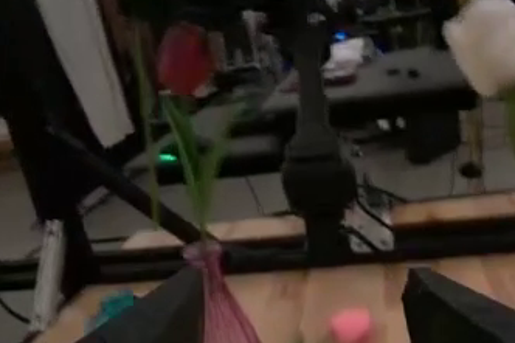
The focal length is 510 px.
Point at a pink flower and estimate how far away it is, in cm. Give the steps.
Position in the image: (352, 322)
Endpoints: (330, 330), (371, 326)
Size in the image = √((371 − 330)² + (330 − 326)²) = 41 px
Real size ≈ 4.0 cm
Distance from the camera = focal length × real size / size in the image = 510 × 4.0 / 41 = 49.8 cm
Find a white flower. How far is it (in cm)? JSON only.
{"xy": [494, 39], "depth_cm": 22.4}
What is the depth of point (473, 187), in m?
1.326
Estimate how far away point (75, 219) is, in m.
0.708
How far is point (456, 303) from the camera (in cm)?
8.6
